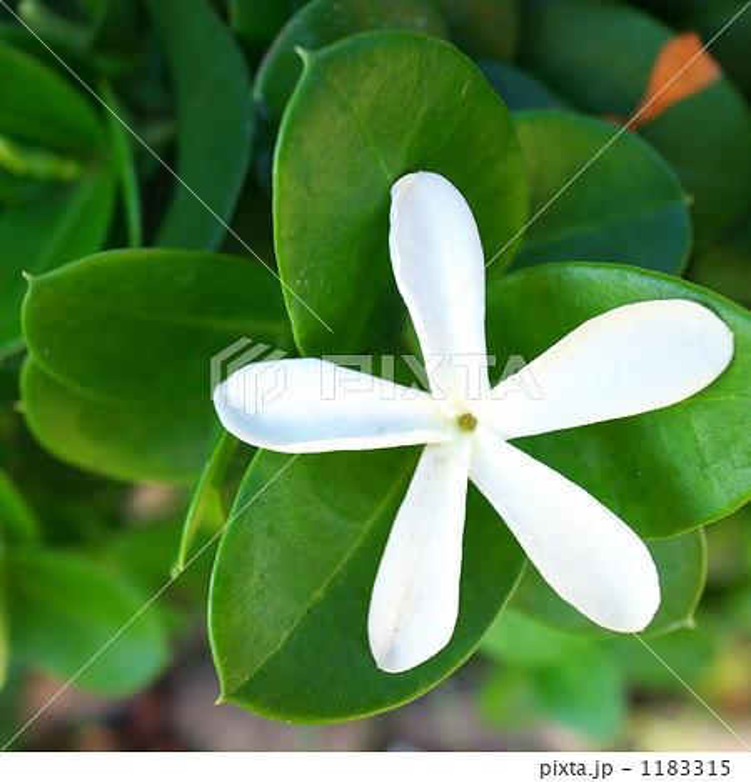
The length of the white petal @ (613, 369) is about 27 mm.
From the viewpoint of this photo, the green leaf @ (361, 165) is 132 mm away.
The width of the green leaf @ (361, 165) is 27 mm.
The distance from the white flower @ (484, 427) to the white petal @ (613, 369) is 15 mm.
